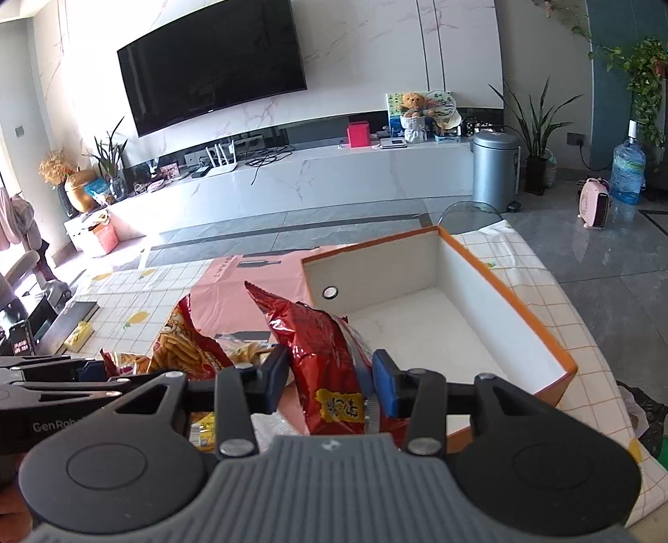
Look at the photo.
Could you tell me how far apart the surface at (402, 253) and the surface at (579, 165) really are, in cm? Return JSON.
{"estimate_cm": 223.6}
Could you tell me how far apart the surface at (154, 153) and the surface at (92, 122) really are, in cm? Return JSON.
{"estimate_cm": 67.2}
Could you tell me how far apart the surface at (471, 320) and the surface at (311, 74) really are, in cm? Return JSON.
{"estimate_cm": 172.2}
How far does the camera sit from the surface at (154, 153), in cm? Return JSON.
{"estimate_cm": 193.3}
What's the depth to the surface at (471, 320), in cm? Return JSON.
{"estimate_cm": 42.6}
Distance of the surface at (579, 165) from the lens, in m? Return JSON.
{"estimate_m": 1.725}
